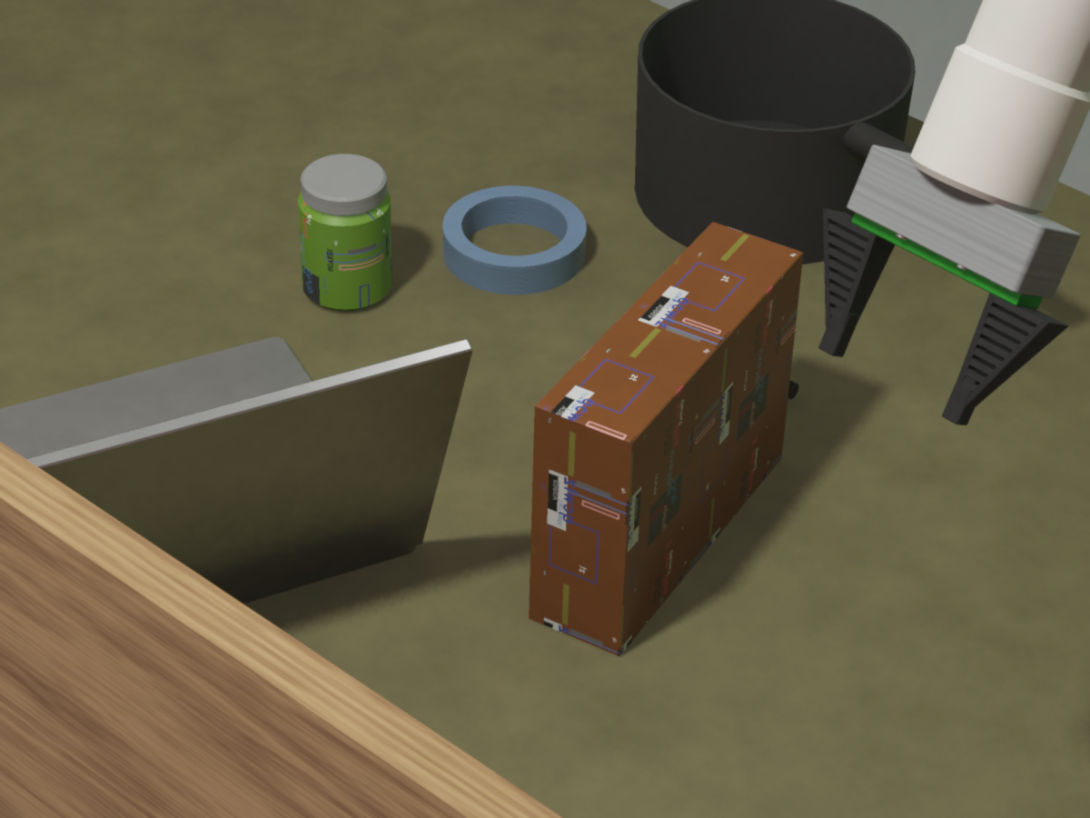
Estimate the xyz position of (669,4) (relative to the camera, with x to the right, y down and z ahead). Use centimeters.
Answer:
(17.2, -55.5, 350.5)

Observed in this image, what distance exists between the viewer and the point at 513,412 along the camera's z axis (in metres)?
1.694

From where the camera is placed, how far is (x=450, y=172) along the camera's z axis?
75.62 inches

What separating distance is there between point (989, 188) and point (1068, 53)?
0.211ft

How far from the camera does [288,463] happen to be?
1.422 metres

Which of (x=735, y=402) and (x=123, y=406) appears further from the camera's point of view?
(x=123, y=406)

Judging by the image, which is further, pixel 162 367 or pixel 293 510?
pixel 162 367

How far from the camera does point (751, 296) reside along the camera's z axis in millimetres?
1522

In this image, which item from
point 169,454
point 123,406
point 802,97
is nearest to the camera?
point 169,454

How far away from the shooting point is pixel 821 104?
6.426 ft

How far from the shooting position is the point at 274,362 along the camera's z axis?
1.711 meters

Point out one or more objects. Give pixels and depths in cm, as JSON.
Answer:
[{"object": "box", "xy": [660, 436], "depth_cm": 144.8}, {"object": "jar", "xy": [345, 232], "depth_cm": 173.0}]

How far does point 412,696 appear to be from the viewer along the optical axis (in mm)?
1483

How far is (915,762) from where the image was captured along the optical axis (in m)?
1.451

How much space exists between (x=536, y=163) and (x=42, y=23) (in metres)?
0.448

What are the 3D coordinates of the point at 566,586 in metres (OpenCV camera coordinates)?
(0.013, 0.105, 1.503)

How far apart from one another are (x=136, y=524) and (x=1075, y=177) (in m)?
2.021

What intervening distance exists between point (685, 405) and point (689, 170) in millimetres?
381
